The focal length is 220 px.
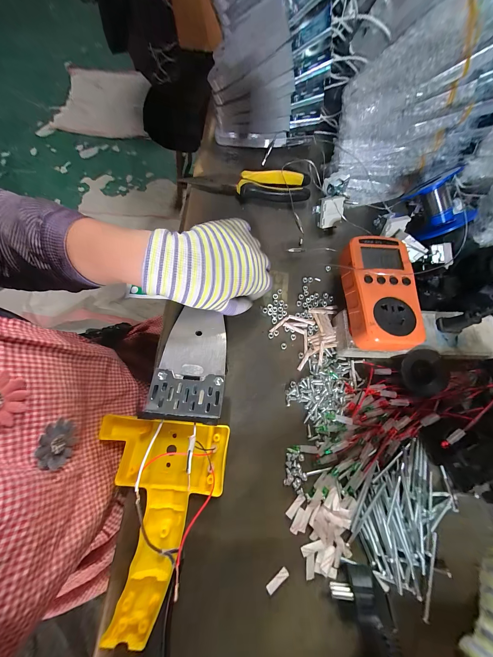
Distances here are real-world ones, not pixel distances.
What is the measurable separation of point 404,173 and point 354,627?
0.53m

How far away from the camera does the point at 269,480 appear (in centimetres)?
22.9

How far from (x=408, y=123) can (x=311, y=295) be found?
23.8cm

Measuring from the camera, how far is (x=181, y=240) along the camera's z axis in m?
0.20

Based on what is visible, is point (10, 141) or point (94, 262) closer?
point (94, 262)

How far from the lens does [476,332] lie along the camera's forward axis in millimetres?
250

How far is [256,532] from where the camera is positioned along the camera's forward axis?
0.715 feet

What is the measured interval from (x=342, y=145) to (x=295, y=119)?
8.2 centimetres

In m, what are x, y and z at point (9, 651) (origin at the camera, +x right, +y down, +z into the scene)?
(-0.140, 0.191, 0.129)

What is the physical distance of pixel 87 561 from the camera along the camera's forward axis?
268 mm

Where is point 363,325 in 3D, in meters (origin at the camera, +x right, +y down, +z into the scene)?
(0.117, -0.003, 0.218)

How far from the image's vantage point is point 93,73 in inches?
48.33

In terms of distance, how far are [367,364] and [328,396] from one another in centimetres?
6.7

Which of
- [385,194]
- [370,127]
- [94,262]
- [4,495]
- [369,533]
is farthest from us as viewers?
[385,194]

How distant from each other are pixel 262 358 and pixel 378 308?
0.14m

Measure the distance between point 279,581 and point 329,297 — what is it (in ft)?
1.00

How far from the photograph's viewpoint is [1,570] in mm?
123

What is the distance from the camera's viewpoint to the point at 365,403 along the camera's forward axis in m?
0.24

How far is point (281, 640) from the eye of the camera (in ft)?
0.65

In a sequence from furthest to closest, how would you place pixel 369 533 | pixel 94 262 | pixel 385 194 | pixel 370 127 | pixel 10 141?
pixel 10 141 → pixel 385 194 → pixel 370 127 → pixel 369 533 → pixel 94 262

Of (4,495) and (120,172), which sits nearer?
(4,495)

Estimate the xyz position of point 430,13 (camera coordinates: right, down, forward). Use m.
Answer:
(0.186, -0.319, 0.220)

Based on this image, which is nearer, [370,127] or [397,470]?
[397,470]
